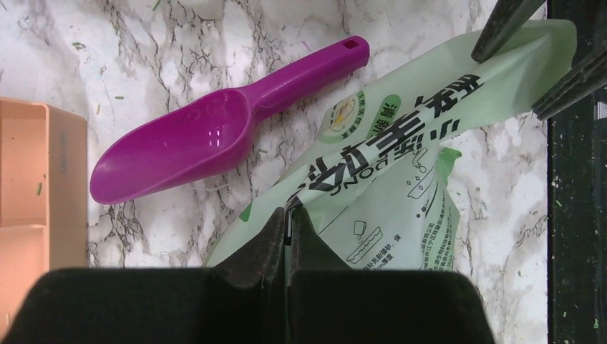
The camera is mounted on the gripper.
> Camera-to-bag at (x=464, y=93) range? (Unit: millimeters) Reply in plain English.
In this image, the depth of the bag is roughly 123 mm.
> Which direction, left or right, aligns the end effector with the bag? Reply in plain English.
The lateral correction needed for the bag is to the right.
